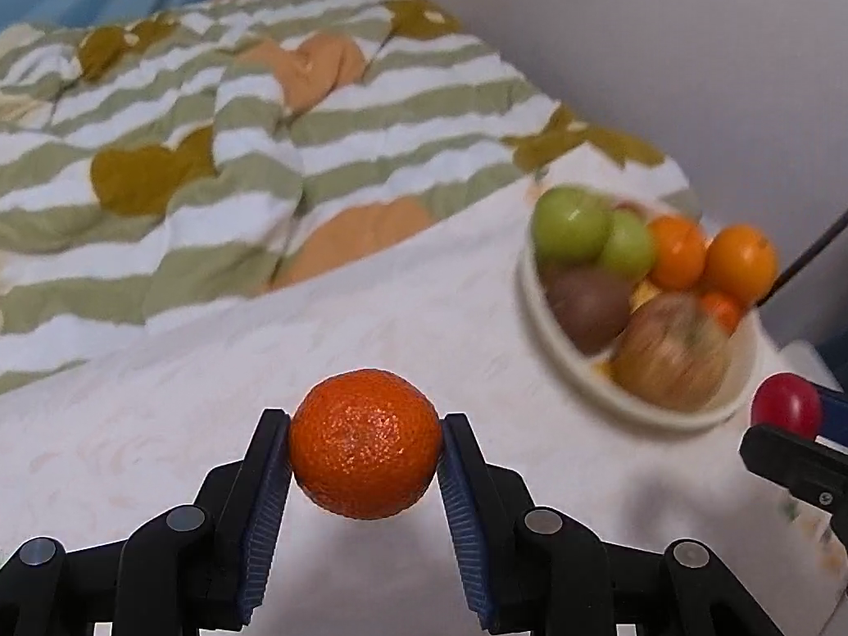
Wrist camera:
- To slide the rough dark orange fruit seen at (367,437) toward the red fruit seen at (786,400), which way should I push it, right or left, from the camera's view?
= right
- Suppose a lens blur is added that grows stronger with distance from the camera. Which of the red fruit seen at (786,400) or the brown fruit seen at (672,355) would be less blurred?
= the red fruit
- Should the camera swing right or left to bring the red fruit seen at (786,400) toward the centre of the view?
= right
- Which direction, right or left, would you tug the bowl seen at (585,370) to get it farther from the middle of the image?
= right
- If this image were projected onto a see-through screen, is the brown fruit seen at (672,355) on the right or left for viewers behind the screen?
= left
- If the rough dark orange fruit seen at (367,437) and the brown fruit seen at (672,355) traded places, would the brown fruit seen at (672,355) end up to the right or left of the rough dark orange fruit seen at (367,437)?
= left
